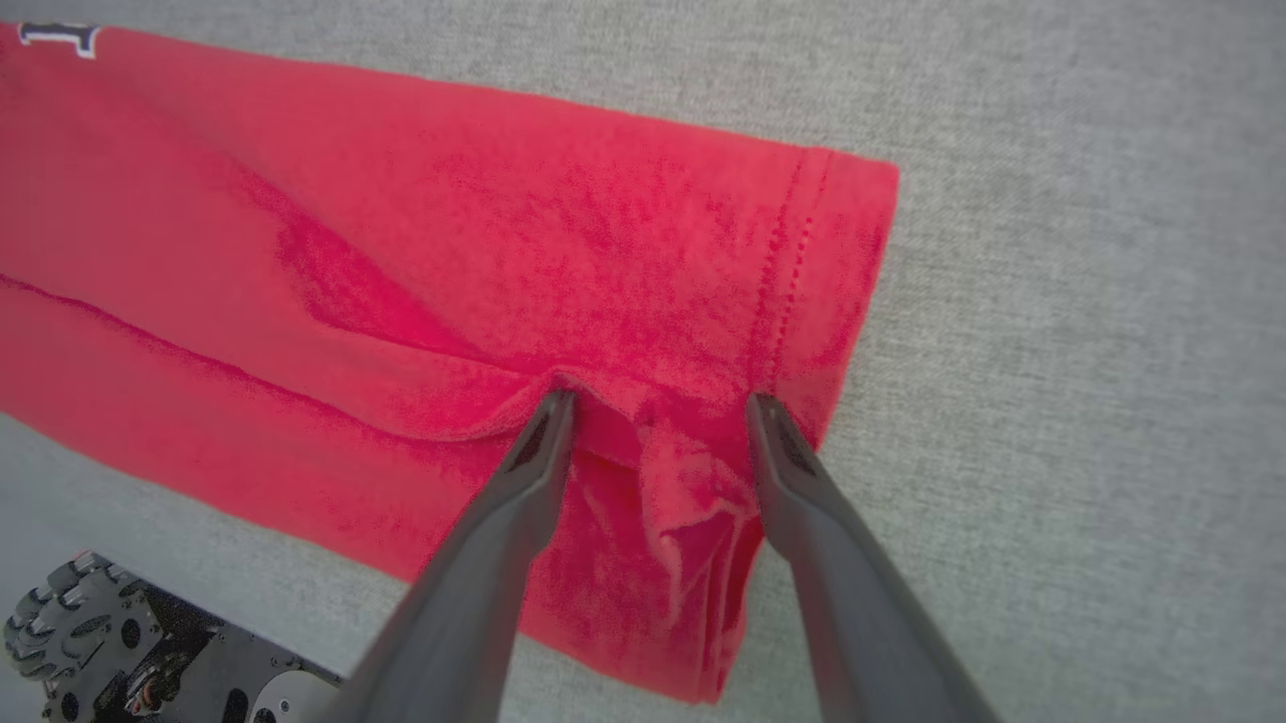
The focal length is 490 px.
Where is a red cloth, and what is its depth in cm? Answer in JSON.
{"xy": [333, 252], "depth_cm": 12.6}
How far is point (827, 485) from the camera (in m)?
0.081
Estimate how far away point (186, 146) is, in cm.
13.6
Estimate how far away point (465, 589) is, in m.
0.067
